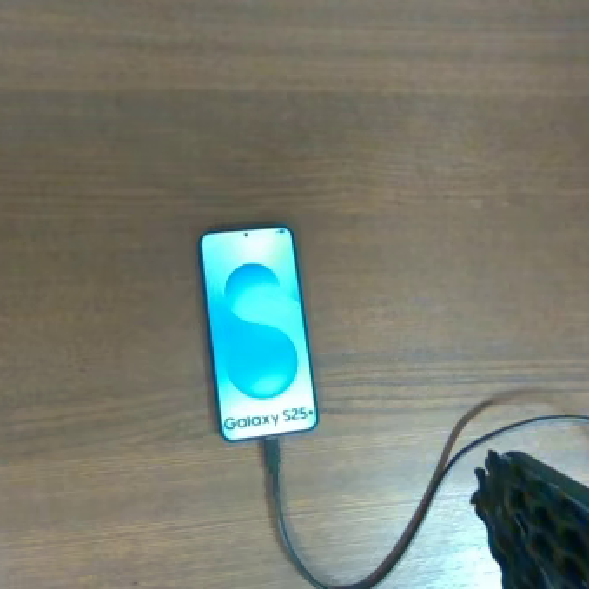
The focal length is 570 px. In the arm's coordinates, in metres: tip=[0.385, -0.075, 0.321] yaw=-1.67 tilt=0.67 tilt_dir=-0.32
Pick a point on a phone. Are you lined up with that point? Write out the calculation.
Phone: at (263, 381)
Going straight down, the gripper lands at: (154, 406)
Offset right in the image ~ 0.082 m
Offset up in the image ~ 0.019 m
Image right, in the arm's axes = (cos(yaw), sin(yaw)) = (cos(-1.67), sin(-1.67)) = (-0.099, -0.995)
Image up, in the arm's axes = (-sin(yaw), cos(yaw)) = (0.995, -0.099)
Move = offset right * image right + offset up * image up = 0.082 * (-0.099, -0.995) + 0.019 * (0.995, -0.099) = (0.011, -0.083) m
Goal = tip + move = (0.385, -0.075) + (0.011, -0.083) = (0.396, -0.158) m
Distance to move = sqrt(0.011**2 + (-0.083)**2) = 0.084 m
Lined up (within 0.02 m)? 0.084 >= 0.02, so no
